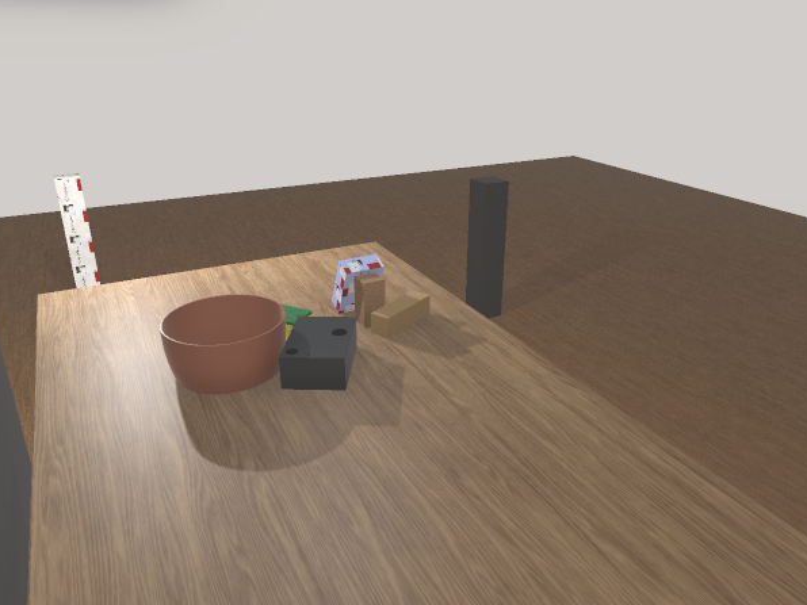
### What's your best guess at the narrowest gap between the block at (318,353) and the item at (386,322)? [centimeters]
about 5.5 centimetres

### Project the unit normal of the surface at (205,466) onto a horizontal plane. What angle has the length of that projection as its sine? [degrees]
about 0 deg

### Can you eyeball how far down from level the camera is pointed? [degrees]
about 24 deg

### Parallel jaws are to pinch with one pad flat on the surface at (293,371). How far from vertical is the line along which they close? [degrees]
about 90 deg

